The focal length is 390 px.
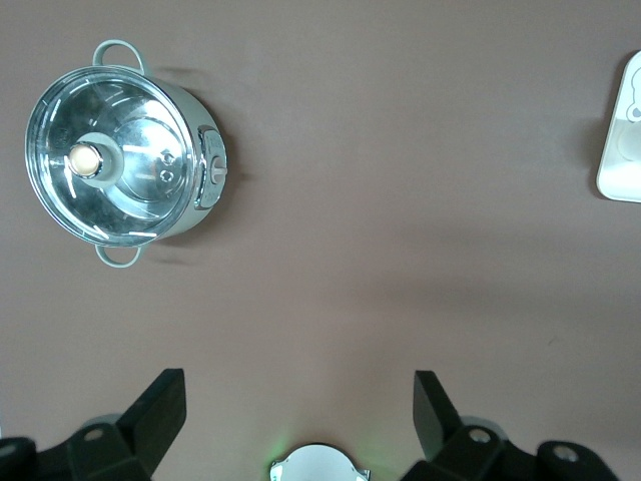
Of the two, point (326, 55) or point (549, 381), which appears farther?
point (549, 381)

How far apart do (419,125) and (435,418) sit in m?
0.56

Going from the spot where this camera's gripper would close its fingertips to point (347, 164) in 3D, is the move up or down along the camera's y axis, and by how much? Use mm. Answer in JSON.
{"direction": "up", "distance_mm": 192}

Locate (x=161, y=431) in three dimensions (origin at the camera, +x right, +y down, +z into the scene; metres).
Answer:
(-0.055, 0.063, 0.130)

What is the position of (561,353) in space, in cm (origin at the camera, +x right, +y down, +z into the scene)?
(41.1, 18.7, 66.5)

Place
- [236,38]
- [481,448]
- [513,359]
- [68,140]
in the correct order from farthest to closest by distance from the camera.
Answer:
[513,359] > [236,38] > [68,140] > [481,448]

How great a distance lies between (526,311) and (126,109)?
71.4 centimetres

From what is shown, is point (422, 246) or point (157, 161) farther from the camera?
point (422, 246)

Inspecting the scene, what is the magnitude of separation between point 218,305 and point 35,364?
39.5cm

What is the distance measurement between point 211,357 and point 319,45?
566 millimetres

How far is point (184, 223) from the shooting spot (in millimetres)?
575

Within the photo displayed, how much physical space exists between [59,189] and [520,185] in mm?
701

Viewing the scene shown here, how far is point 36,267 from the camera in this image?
706mm

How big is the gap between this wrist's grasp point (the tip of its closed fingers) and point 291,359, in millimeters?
562

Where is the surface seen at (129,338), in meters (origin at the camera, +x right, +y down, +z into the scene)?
(-0.363, 0.174, 0.721)

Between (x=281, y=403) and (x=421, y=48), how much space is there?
65.1 centimetres

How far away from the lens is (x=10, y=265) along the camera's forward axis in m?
0.71

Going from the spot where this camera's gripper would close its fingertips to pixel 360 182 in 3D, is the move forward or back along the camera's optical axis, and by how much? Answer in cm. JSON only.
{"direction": "forward", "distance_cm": 47.0}

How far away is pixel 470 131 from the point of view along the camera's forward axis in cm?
60.6

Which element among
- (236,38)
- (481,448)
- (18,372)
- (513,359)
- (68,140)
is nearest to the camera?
(481,448)

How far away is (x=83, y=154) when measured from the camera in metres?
0.47

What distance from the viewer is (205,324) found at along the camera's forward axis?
0.70 meters

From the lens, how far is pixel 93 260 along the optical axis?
2.282 ft

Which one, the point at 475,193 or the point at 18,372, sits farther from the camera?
the point at 18,372

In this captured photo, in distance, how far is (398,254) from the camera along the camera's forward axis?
65.3cm

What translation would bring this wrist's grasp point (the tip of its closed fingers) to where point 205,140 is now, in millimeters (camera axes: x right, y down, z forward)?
(-153, -206, 373)

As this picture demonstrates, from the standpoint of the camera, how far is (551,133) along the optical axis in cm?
59.7
